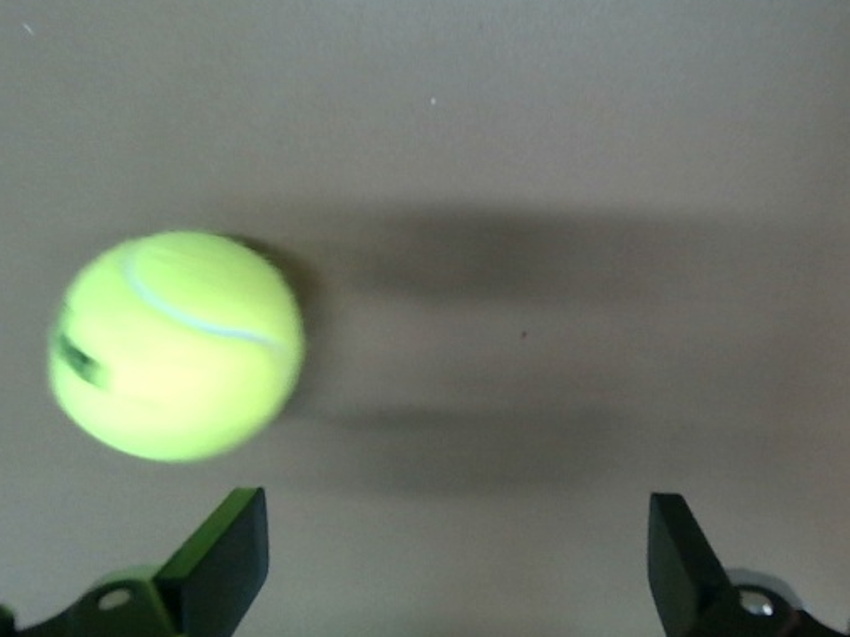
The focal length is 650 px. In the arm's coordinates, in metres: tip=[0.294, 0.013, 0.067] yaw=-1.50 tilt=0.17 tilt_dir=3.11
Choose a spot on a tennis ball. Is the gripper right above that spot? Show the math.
Tennis ball: at (176, 346)
Where the gripper would land: (478, 380)
Offset right in the image ≈ -0.078 m
Offset up in the image ≈ 0.038 m
Image right, in the arm's axes = (cos(yaw), sin(yaw)) = (cos(-1.50), sin(-1.50)) = (0.071, -0.997)
Image up, in the arm's axes = (-sin(yaw), cos(yaw)) = (0.997, 0.071)
Move = offset right × image right + offset up × image up = -0.078 × (0.071, -0.997) + 0.038 × (0.997, 0.071) = (0.032, 0.080) m
New position = tip + move = (0.294, 0.013) + (0.032, 0.080) = (0.326, 0.093) m
Length of the move = √(0.032² + 0.080²) = 0.086 m
Lined up (within 0.02 m)? 0.086 ≥ 0.02, so no
